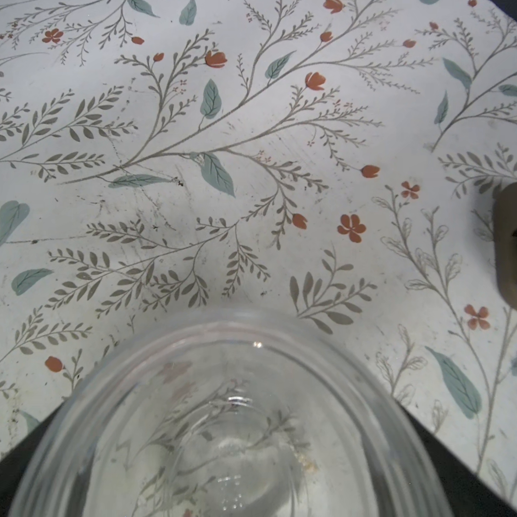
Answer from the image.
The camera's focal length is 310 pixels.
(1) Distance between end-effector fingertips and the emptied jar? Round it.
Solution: roughly 2 inches
